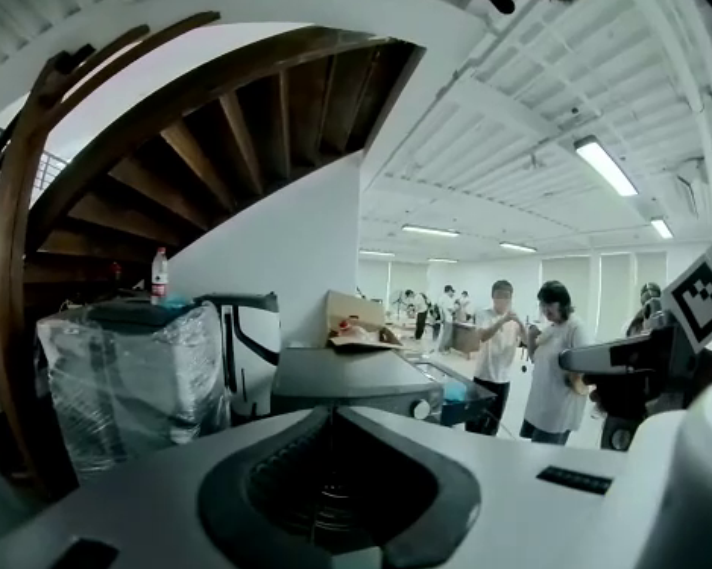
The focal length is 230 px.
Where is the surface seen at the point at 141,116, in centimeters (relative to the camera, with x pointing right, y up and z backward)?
(-76.5, 65.8, -52.9)

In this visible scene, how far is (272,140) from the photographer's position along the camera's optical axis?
124.7 centimetres

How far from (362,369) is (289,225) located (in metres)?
1.46

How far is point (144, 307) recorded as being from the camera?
2.007ft

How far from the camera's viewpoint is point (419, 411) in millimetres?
685

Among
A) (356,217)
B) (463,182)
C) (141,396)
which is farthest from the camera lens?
(463,182)

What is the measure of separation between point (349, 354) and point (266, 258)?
120.1 cm

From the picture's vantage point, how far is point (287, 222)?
1891 mm

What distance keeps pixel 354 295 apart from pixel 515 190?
8.810 ft

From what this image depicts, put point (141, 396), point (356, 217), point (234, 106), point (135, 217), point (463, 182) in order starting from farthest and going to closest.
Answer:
1. point (463, 182)
2. point (356, 217)
3. point (135, 217)
4. point (234, 106)
5. point (141, 396)

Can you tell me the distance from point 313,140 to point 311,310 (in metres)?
1.38

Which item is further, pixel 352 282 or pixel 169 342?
pixel 352 282

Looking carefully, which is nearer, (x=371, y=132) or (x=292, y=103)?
(x=292, y=103)

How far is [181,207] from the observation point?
3.868 ft

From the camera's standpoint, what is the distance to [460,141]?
1.97 metres

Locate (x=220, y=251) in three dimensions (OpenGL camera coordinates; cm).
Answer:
(-112.5, 29.7, -171.8)

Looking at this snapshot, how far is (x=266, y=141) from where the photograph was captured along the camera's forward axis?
1.25 meters

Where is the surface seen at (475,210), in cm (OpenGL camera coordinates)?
(199.5, 123.4, -359.1)

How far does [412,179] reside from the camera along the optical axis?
9.385 ft

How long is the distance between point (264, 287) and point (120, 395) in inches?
57.16

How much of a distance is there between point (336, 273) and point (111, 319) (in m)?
1.72

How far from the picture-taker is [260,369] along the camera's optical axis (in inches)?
53.48

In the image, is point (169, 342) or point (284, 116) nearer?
point (169, 342)
